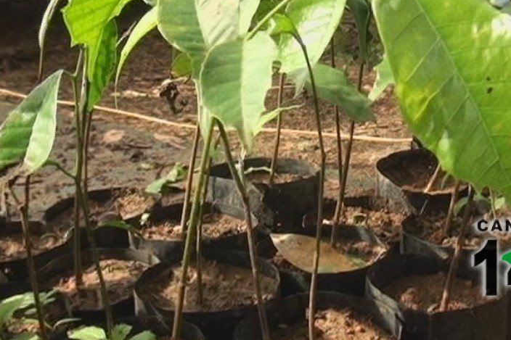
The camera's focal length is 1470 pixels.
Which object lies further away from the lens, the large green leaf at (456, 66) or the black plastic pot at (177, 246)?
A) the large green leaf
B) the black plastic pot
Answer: B)
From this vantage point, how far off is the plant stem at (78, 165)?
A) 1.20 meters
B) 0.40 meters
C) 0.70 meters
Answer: A)
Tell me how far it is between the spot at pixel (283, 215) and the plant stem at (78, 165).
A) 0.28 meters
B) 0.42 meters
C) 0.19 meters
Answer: B)
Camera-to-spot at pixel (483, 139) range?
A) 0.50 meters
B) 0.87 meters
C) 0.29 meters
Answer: B)
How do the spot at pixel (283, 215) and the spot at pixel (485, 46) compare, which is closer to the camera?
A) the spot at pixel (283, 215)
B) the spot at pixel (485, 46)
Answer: B)
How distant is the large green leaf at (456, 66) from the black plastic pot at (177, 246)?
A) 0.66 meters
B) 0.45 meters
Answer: A)
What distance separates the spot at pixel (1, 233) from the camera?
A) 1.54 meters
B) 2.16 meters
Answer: A)
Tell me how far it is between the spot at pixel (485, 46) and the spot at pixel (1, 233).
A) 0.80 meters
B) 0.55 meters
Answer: A)
